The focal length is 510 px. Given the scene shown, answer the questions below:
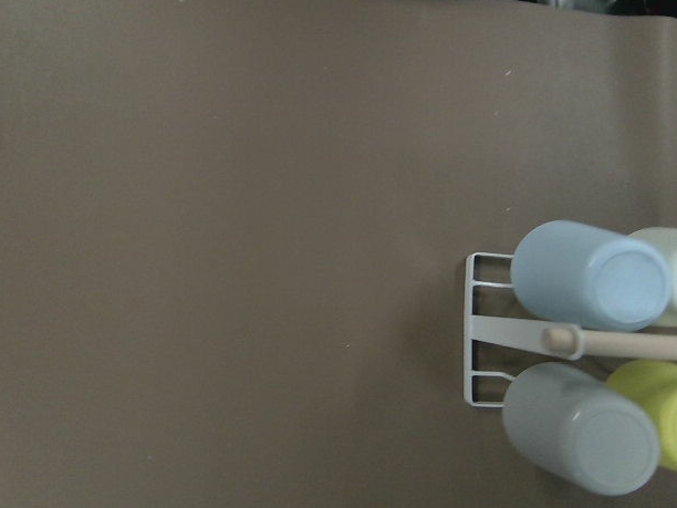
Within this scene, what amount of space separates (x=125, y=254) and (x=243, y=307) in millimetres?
110

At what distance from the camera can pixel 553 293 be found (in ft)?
1.083

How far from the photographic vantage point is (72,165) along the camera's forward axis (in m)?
0.442

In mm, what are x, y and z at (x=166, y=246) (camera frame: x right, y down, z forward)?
(-148, -7, 441)

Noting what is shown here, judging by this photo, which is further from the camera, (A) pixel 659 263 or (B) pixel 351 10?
(B) pixel 351 10

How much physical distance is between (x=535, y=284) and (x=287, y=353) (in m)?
0.209

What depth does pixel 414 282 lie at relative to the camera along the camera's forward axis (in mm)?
456

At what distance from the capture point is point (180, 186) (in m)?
0.448

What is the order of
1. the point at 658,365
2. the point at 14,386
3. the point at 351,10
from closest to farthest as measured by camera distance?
1. the point at 658,365
2. the point at 14,386
3. the point at 351,10

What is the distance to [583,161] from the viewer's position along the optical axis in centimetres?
48.2

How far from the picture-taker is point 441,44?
478mm

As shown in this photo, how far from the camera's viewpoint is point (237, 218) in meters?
0.448

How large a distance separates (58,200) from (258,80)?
202 mm

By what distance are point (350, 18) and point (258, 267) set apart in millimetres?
243

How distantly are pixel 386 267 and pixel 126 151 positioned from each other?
24.9 cm

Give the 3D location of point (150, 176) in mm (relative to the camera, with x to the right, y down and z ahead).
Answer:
(-163, -67, 447)

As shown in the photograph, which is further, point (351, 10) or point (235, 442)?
point (351, 10)

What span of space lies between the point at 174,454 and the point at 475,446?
0.254 metres

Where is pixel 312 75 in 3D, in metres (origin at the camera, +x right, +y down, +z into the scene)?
(-0.023, -0.160, 0.462)

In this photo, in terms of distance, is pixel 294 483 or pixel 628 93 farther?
pixel 628 93

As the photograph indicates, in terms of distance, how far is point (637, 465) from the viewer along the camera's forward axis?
0.949 feet

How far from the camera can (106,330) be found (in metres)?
0.430

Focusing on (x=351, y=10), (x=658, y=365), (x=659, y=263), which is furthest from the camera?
(x=351, y=10)
